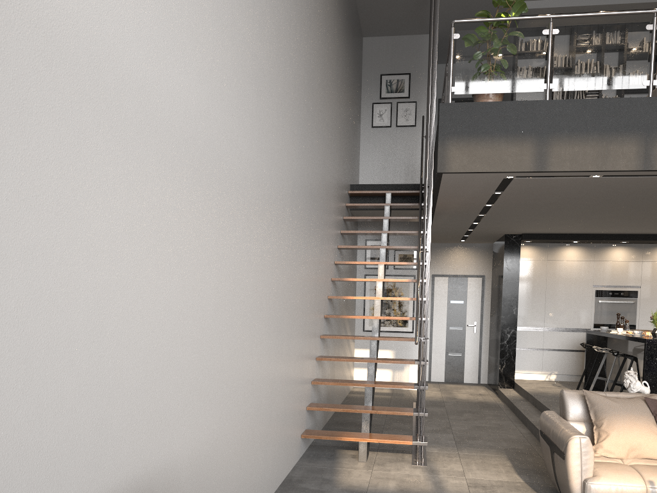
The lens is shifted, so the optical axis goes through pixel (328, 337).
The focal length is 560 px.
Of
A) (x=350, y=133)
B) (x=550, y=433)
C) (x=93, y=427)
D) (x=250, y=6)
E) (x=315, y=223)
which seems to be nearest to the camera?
(x=93, y=427)

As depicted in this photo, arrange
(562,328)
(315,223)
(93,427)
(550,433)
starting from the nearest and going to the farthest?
(93,427) < (550,433) < (315,223) < (562,328)

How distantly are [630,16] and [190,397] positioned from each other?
355 inches

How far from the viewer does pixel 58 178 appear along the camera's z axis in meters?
1.62

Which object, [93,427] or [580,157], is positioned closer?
[93,427]

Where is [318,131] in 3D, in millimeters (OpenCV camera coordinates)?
(-101, -2086, 5688)

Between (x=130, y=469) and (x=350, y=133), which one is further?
(x=350, y=133)

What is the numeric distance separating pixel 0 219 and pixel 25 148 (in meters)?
0.22

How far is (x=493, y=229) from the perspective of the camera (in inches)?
338

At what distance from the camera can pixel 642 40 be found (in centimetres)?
473

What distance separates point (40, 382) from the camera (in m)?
1.57

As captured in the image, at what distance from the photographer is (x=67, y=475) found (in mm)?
1712

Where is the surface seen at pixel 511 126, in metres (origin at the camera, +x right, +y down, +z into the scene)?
(1.58, -1.83, 4.86)

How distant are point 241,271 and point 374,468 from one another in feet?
8.17

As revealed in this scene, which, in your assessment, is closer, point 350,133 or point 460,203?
point 460,203

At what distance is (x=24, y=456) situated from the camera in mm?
1516

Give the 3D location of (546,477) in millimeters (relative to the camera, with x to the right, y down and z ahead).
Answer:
(1904, 1214, 4895)

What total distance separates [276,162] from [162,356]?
2232 mm

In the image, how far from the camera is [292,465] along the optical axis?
4963 millimetres

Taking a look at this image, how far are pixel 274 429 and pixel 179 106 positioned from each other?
2540mm

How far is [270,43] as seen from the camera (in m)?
3.80

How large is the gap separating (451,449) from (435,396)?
335 centimetres

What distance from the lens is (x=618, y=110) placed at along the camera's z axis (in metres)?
4.72
